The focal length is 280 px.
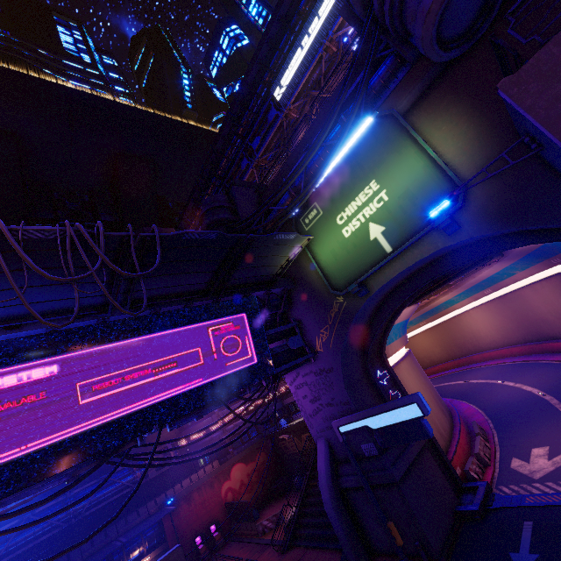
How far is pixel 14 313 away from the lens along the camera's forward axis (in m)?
8.88

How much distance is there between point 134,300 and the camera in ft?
37.6

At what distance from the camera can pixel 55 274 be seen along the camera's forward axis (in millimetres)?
8438

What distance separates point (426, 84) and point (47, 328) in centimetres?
1726

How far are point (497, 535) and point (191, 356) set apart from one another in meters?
16.3

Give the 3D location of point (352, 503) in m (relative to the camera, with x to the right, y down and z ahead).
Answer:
(4.21, 12.99, 16.33)

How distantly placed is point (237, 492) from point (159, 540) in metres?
8.26

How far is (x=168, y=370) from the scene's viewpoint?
37.8 feet

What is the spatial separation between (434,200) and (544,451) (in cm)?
1733

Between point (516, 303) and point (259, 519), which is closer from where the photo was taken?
point (259, 519)

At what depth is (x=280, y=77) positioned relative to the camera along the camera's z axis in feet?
117

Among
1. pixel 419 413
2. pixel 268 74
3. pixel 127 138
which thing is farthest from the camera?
pixel 127 138

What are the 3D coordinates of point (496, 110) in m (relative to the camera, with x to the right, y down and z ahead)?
(7.94, -6.26, 10.30)

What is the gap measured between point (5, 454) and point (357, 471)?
13.8 m

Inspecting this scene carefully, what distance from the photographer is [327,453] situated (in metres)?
17.3

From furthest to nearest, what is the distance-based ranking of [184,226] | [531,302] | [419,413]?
[184,226], [531,302], [419,413]

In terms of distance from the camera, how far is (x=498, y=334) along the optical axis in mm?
39062

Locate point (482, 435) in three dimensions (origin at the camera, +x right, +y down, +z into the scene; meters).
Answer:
(14.98, 11.47, 20.80)

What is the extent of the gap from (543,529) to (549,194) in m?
14.1

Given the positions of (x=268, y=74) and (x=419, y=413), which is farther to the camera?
(x=268, y=74)

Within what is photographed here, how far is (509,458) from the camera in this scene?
17.8 m

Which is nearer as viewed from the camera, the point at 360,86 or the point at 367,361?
the point at 360,86

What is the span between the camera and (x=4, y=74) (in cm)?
5116
